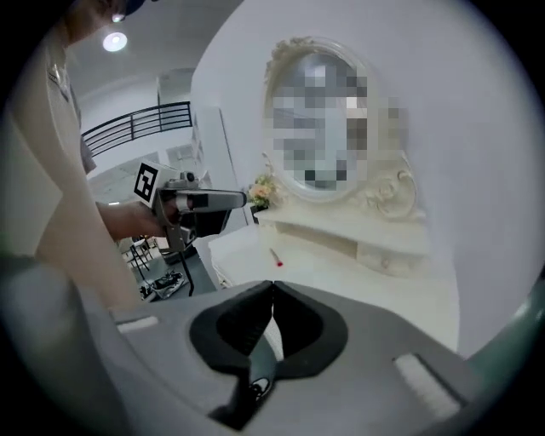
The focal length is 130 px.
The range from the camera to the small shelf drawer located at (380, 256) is 11 inches.
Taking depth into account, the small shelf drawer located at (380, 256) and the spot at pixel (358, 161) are 12 inches apart.
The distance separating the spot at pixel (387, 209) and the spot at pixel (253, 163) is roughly 34 inches.
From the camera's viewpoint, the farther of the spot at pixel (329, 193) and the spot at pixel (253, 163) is the spot at pixel (253, 163).
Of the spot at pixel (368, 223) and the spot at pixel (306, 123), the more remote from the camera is the spot at pixel (306, 123).
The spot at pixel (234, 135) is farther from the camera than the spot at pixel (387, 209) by 28 inches.
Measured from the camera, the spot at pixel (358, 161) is 14 inches away.
